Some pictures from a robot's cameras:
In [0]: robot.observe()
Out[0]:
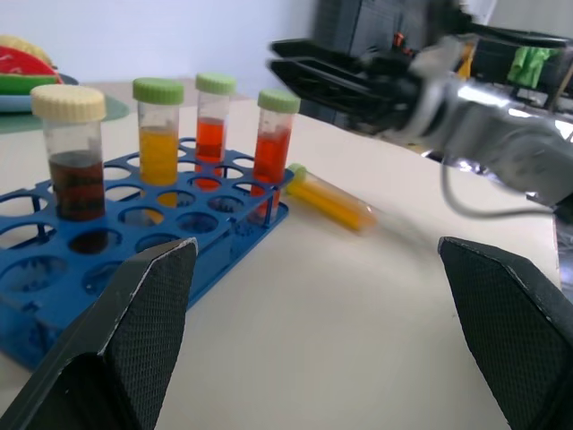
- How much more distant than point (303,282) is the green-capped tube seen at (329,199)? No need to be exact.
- 9 cm
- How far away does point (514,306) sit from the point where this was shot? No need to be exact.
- 7 cm
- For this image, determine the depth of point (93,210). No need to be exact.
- 22 cm
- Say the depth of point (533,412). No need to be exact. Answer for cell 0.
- 6 cm
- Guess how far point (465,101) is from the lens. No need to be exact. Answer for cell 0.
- 27 cm
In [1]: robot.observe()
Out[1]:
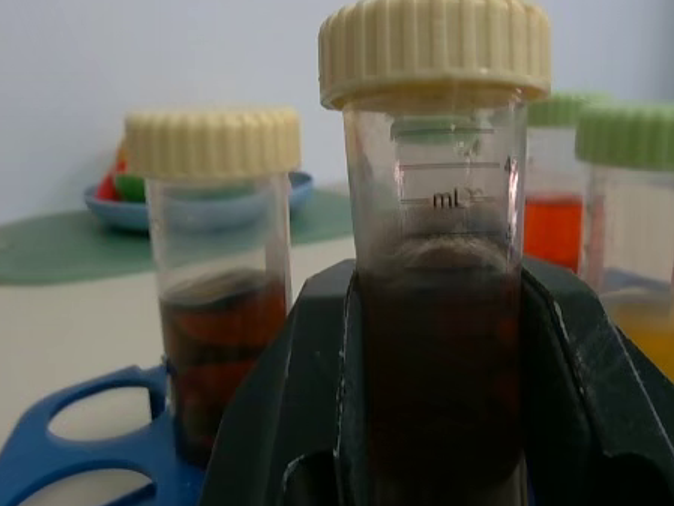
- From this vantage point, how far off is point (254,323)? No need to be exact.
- 13 cm
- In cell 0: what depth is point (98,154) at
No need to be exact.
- 21 cm
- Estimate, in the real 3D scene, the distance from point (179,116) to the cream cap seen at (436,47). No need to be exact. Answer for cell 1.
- 7 cm
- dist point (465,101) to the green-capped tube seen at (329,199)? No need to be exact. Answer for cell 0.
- 15 cm
